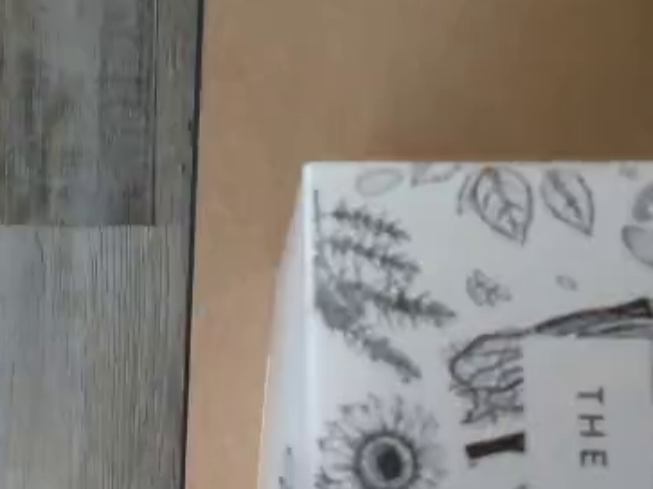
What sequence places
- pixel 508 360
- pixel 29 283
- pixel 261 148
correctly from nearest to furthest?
pixel 508 360
pixel 261 148
pixel 29 283

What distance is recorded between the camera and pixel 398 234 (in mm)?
129

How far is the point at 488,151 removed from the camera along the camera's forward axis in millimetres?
318

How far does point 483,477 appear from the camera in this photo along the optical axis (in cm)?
12.4

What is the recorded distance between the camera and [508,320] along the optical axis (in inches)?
5.00

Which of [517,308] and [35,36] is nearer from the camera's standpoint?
[517,308]

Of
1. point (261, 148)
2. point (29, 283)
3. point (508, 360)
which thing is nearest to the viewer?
point (508, 360)

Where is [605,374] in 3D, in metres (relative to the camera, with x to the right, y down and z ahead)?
(0.032, 0.015, 0.126)

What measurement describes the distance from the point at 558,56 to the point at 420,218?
20.9 centimetres

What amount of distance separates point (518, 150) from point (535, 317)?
0.649 feet

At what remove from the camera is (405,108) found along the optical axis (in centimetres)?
31.7

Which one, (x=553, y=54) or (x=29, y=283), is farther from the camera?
(x=29, y=283)

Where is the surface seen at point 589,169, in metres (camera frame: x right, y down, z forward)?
(0.031, -0.009, 0.131)

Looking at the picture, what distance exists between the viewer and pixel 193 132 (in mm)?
386

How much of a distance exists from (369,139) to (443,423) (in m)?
0.197

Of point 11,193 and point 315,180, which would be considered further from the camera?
point 11,193

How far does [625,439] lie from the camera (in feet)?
0.410

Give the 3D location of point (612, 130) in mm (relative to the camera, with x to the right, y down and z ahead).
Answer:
(84, -34, 322)

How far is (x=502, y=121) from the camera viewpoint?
1.047 ft

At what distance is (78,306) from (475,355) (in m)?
0.270

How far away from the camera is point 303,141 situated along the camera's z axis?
0.314 metres

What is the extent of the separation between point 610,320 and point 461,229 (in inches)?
0.78

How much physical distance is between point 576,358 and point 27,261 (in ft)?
0.927
